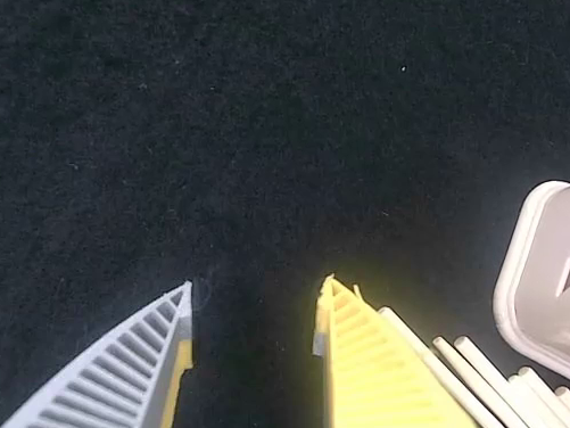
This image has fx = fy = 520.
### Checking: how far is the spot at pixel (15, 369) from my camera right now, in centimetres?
14.6 centimetres

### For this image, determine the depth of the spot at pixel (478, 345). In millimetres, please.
194 millimetres

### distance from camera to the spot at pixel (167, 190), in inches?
6.6 inches

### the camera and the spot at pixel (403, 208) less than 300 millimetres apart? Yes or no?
yes

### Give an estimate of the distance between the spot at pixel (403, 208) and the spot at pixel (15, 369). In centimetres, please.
13.9 centimetres

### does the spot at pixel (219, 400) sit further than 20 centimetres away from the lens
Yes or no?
no

